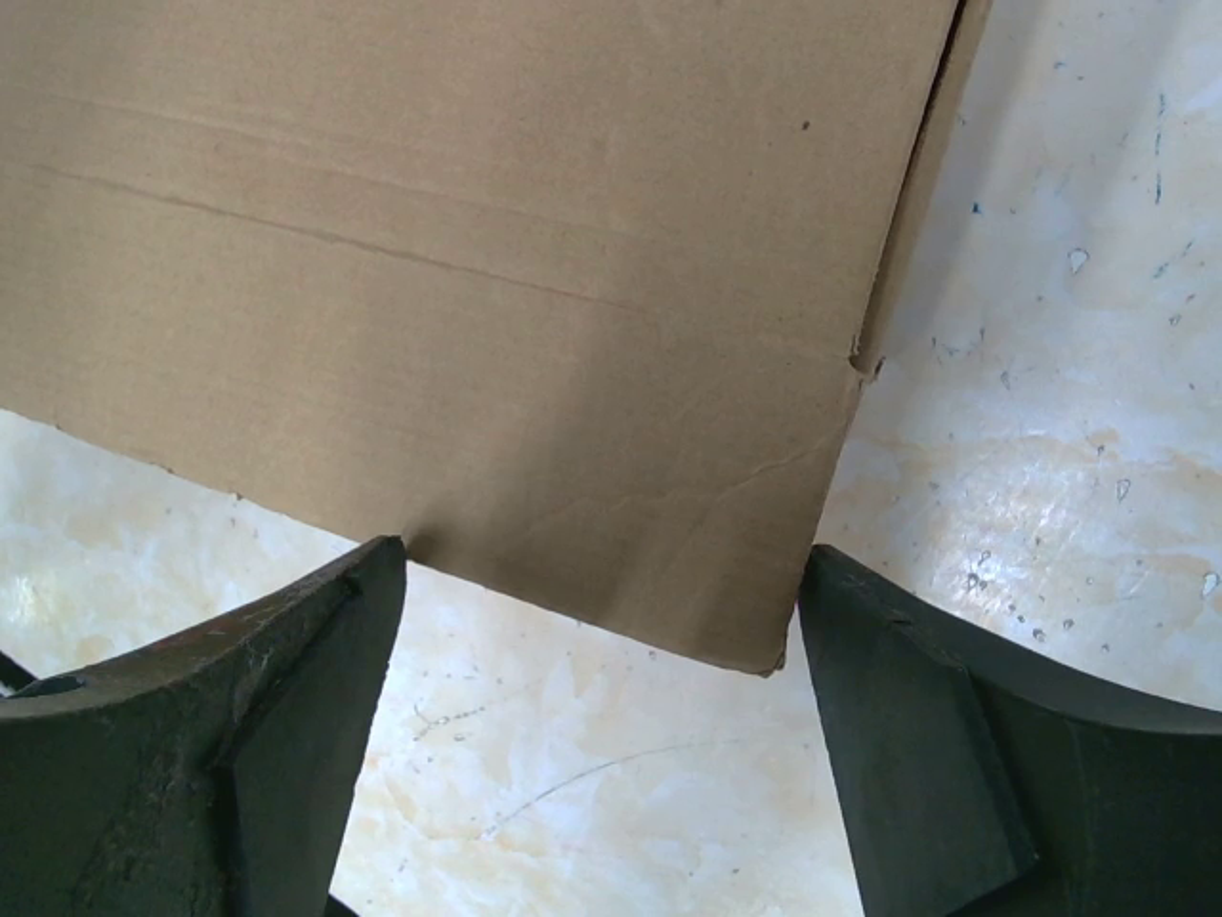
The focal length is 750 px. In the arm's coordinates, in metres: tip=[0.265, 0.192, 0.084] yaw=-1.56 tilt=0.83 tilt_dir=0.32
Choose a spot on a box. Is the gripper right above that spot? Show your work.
Box: at (503, 285)
Where the gripper would land: (592, 565)
Gap right in the picture ≈ -0.017 m
Gap up in the picture ≈ 0.055 m
Picture right, in the arm's axes = (cos(yaw), sin(yaw)) = (cos(-1.56), sin(-1.56)) = (0.011, -1.000)
Picture up, in the arm's axes = (-sin(yaw), cos(yaw)) = (1.000, 0.011)
Move = gap right * picture right + gap up * picture up = -0.017 * (0.011, -1.000) + 0.055 * (1.000, 0.011) = (0.055, 0.018) m
Target = tip + move = (0.265, 0.192) + (0.055, 0.018) = (0.320, 0.210) m
Distance to move = sqrt(0.055^2 + 0.018^2) = 0.058 m
Lined up (within 0.02 m)? 0.058 >= 0.02, so no
